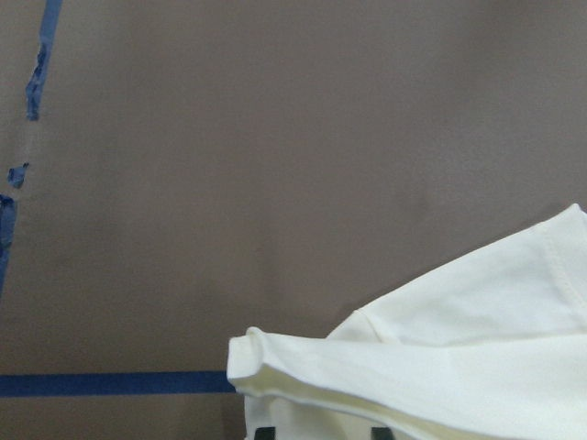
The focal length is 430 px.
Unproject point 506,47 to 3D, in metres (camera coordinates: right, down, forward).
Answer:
(0.134, -0.111, 0.269)

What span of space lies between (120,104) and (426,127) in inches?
7.09

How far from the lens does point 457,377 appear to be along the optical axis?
20.1 cm

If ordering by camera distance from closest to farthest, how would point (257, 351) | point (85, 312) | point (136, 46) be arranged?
1. point (257, 351)
2. point (85, 312)
3. point (136, 46)

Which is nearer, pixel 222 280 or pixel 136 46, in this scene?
pixel 222 280

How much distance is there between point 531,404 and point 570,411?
0.063 ft

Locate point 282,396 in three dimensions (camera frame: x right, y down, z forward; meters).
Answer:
(-0.005, 0.074, 0.182)

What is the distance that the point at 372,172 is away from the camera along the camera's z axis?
0.24 meters

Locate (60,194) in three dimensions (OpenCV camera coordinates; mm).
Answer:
(-128, -15, 234)

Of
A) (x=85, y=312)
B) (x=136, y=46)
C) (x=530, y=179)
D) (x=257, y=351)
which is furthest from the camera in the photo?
(x=136, y=46)

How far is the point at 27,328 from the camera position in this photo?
0.21 metres

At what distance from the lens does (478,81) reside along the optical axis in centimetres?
26.0

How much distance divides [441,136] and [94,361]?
220 mm

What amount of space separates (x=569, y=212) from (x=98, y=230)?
0.837ft

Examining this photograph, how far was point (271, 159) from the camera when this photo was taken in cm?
24.2

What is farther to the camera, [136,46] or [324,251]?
[136,46]

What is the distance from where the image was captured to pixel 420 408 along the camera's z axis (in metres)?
0.19

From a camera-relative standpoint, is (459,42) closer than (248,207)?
No

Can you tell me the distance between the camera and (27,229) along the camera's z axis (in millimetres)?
227

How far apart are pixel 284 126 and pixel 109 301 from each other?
134mm

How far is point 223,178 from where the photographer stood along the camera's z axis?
0.782ft

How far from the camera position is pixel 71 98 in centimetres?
25.3

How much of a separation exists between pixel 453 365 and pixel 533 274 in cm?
6.6
